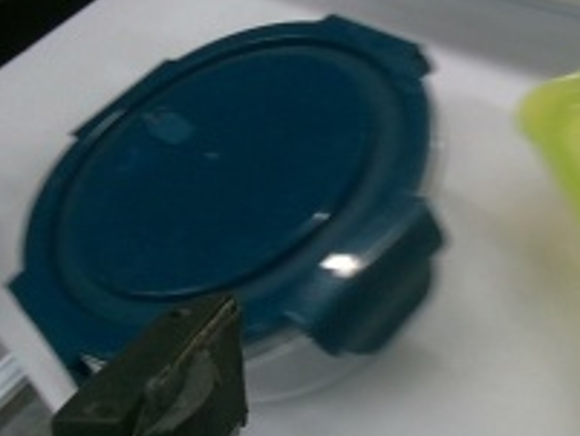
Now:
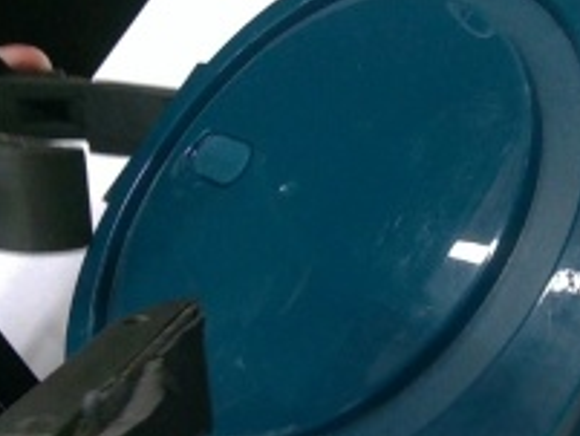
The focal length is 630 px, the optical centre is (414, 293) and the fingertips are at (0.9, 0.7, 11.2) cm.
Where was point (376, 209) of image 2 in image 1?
[267, 178]
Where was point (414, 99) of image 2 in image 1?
[307, 122]
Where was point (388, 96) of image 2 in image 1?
[292, 116]
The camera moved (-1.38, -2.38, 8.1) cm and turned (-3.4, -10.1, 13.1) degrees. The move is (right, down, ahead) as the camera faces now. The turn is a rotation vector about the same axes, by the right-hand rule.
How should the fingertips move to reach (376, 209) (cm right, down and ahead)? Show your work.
Same point in image 1: (267, 178)
Lens distortion: small
With the camera's turn undone = (267, 178) rotated by (3.4, 10.1, -13.1) degrees = (353, 166)
Shift in y = 166 - 209 = -43 px
Pixels from centre = 166 - 293 = -127 px
Depth = (focal length * move down - pixels from centre * move ahead) / shift = (630 * (-2.38) - (-127) * 8.1) / (-43) = (-1499.4 - (-1028.7)) / (-43) = -470.7 / (-43) = 10.9 cm
Right of the camera = (x - centre x) * depth / focal length = (376 - 414) * 10.9 / 630 = -0.7 cm
Down from the camera = (y - centre y) * depth / focal length = (209 - 293) * 10.9 / 630 = -1.5 cm
From the fingertips = (right, down, depth) - fingertips = (-0.7, -1.5, 10.9) - (0.9, 0.7, 11.2) = (-1.6, -2.2, -0.3) cm
Between the fingers? no
